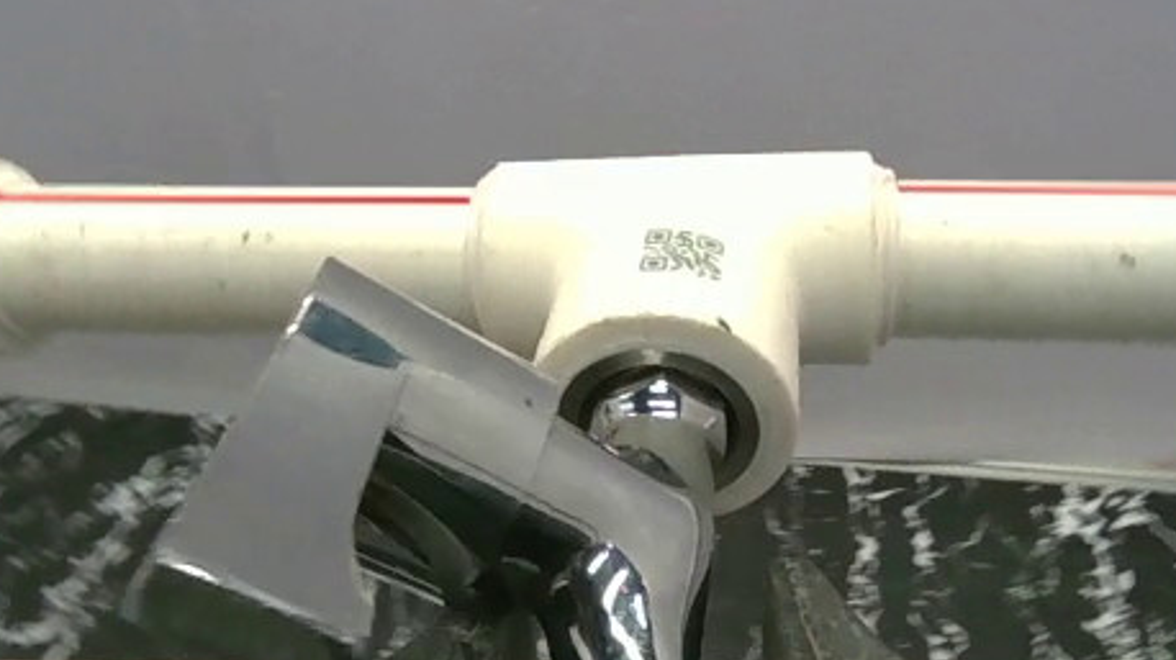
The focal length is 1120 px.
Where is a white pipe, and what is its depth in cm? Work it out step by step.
Pixel: (1151, 263)
Edge pixels: (1165, 339), (1166, 185)
Size in pixels = √((1166 - 1165)² + (339 - 185)²) = 154 px
Real size ≈ 2.3 cm
Depth = focal length · real size / size in pixels = 1120 · 2.3 / 154 = 16.7 cm
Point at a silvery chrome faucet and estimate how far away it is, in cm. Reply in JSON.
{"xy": [401, 468], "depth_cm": 10.7}
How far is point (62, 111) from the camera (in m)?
0.68
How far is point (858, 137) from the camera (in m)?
0.62
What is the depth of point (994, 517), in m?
0.68
